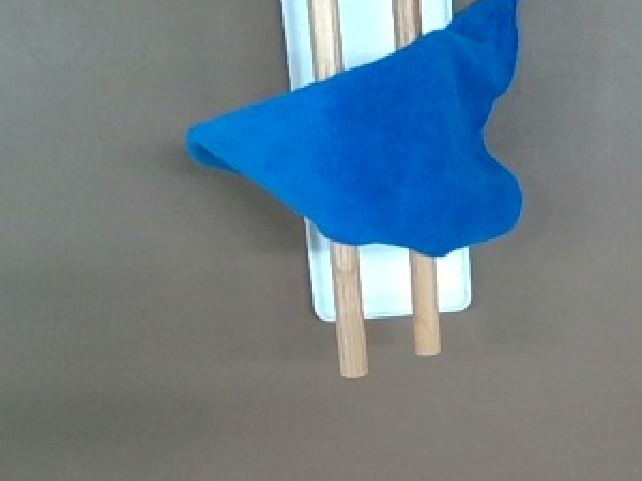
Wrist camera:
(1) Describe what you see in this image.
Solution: A bright blue cloth is draped over wooden rods that lie along a white, tray-like object on a plain brownish-grey surface.
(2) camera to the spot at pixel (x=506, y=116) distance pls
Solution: Maybe 538 millimeters.
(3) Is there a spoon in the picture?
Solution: No, there is no spoon in view.
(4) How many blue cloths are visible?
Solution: There is one blue cloth.
